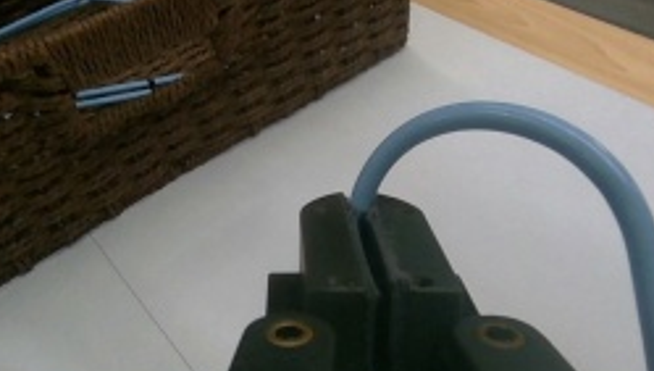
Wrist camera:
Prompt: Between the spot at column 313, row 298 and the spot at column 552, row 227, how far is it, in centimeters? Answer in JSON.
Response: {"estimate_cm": 24.4}

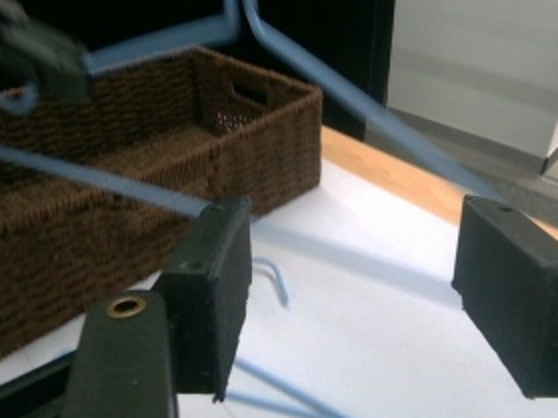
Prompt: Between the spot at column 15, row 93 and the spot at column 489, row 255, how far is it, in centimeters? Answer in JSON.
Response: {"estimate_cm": 56.8}

